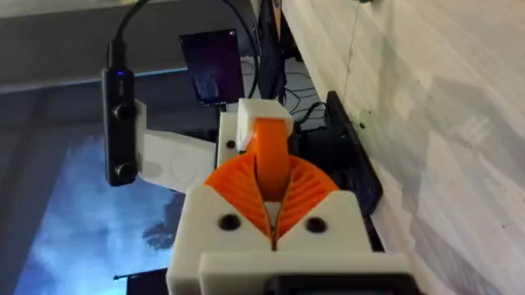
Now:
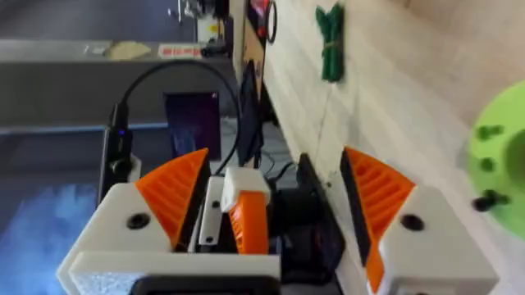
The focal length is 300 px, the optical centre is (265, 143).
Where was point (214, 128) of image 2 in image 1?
[235, 68]
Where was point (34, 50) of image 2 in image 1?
[43, 1]
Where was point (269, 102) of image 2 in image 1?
[290, 35]
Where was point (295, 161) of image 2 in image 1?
[322, 101]
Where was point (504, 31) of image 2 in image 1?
out of view
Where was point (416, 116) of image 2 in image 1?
[485, 35]
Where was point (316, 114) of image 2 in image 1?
[344, 43]
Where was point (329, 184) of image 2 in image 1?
[362, 125]
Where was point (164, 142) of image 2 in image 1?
[186, 87]
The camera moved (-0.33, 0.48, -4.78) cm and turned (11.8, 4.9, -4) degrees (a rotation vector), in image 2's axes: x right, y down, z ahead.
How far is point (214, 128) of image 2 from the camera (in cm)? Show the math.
Same point in image 1: (235, 68)
Lens distortion: small
Corrected for the turn = (235, 68) rotated by (-11.8, -4.9, 4) degrees = (213, 128)
Parallax in x = 213 − 214 = -1 px, too small to triangulate
Depth by eye ≈ 213.8 cm
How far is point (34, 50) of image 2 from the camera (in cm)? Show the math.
Same point in image 1: (43, 1)
Lens distortion: small
Corrected for the turn = (43, 1) rotated by (-11.8, -4.9, 4) degrees = (29, 49)
Parallax in x = 29 − 34 = -5 px, too small to triangulate
Depth by eye ≈ 296.5 cm
